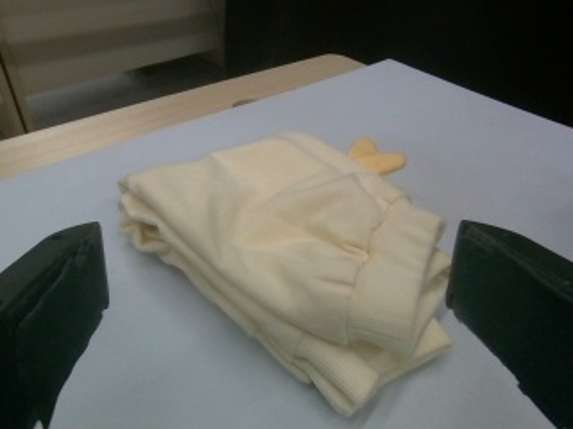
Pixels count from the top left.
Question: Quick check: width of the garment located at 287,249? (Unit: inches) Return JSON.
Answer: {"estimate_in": 8.0}

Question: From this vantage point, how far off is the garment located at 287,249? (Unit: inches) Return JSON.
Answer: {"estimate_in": 8.5}

